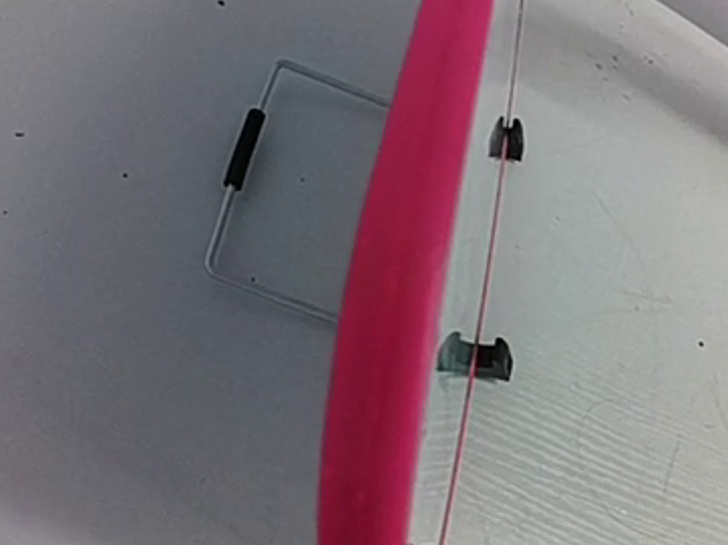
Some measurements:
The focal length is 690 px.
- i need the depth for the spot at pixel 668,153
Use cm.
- 49.7 centimetres
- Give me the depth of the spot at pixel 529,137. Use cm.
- 46.3 centimetres
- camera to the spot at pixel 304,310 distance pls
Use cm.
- 36.3 centimetres
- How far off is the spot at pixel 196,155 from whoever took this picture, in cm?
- 39.0 centimetres
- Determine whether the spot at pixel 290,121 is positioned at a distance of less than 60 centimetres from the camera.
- yes
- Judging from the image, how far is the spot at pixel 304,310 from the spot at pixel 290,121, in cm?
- 12.6 centimetres
